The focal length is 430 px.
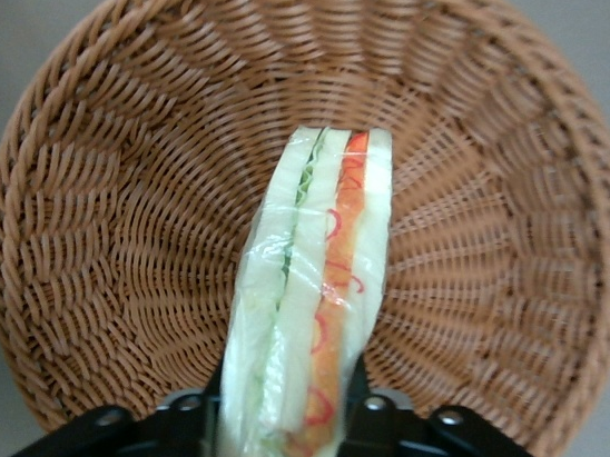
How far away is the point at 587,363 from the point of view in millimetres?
189

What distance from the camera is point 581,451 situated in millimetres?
254

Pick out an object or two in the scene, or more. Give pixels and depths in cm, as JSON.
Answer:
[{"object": "sandwich", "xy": [308, 302], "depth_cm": 13.8}]

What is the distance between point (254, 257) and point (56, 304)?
5.17 inches

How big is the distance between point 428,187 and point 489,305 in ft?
0.244

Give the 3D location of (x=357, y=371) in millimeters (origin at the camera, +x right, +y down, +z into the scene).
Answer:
(17, 45, 135)

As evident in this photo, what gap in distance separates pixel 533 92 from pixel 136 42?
17.0 cm

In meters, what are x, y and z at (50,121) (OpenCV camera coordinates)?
(-0.110, -0.046, 0.193)

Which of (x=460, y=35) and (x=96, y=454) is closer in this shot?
(x=96, y=454)

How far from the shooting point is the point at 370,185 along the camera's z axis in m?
0.165

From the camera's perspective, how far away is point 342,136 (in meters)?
0.183

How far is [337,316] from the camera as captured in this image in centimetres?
13.7

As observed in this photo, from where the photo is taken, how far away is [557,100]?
0.561 feet

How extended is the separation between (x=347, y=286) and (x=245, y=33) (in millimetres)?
129

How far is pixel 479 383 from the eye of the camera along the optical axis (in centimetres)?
23.4

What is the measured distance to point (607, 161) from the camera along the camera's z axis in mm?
172

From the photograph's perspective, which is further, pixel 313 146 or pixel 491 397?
pixel 491 397

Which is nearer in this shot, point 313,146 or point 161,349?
point 313,146
